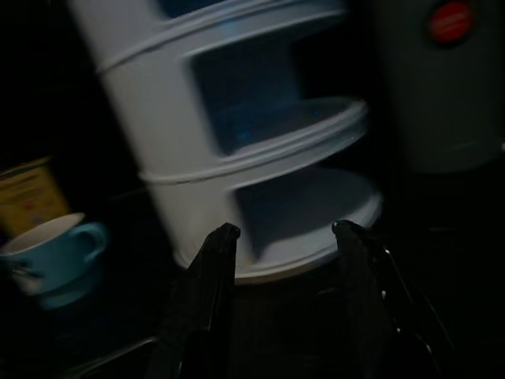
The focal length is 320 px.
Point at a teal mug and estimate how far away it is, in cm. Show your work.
Position in the image: (50, 260)
Opposite edges: (18, 283), (106, 236)
Size in the image = √((106 - 18)² + (283 - 236)²) = 100 px
Real size ≈ 9.9 cm
Depth = focal length × real size / size in the image = 320 × 9.9 / 100 = 31.7 cm
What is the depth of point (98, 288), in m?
0.36
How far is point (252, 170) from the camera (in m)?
0.24
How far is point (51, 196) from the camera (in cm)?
39.4
